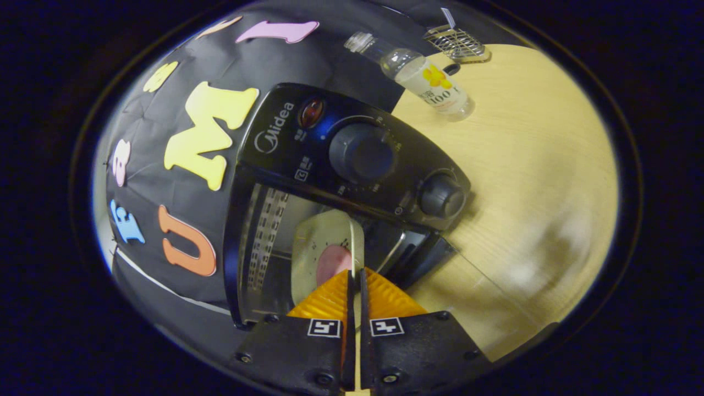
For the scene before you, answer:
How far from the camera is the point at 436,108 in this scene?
194mm

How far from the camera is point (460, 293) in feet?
0.45

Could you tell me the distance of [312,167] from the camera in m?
0.09

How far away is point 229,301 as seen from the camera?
12.5 centimetres

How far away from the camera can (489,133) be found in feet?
0.49

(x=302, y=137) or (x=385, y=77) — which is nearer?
(x=302, y=137)

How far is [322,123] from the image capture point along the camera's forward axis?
7.8cm

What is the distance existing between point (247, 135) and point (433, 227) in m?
0.16

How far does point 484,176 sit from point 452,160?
73mm

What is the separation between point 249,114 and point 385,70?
409 millimetres

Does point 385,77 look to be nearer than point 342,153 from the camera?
No

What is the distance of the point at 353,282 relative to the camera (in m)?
0.12

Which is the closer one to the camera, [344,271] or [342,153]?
[342,153]

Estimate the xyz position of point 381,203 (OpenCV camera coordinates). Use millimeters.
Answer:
(18, 0, 109)

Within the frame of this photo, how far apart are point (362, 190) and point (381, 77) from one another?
1.739 ft

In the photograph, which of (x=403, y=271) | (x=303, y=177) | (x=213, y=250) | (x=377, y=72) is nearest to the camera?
(x=303, y=177)

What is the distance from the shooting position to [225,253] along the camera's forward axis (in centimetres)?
9.8

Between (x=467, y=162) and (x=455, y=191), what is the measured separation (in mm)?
109

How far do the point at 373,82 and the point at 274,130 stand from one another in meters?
0.51

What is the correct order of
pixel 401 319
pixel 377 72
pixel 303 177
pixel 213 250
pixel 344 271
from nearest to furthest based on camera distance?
1. pixel 401 319
2. pixel 303 177
3. pixel 344 271
4. pixel 377 72
5. pixel 213 250

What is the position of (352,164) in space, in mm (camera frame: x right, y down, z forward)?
(0, -19, 78)

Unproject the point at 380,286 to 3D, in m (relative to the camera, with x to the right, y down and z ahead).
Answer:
(0.019, 0.066, 0.110)

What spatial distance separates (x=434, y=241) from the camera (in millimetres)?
155
